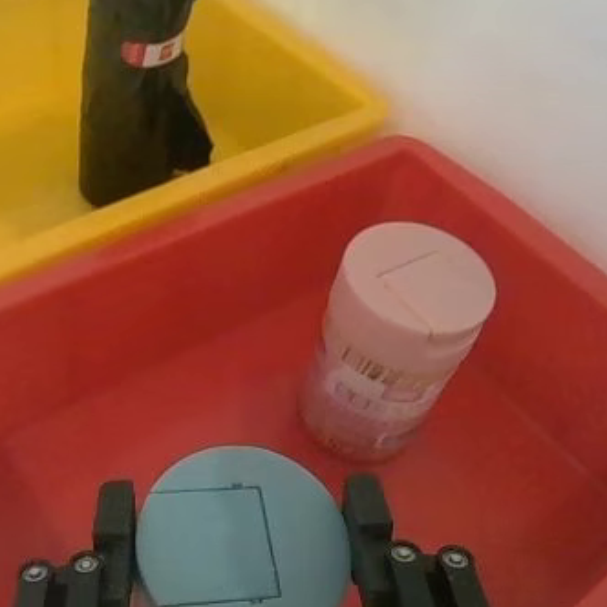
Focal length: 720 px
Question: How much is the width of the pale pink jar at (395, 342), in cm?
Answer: 4.6 centimetres

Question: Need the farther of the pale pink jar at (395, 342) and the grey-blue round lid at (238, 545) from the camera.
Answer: the pale pink jar

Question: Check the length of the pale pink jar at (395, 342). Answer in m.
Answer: 0.086 metres

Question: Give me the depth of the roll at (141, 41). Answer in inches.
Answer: 10.7 inches

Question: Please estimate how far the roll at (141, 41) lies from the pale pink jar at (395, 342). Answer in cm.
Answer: 15.1 centimetres

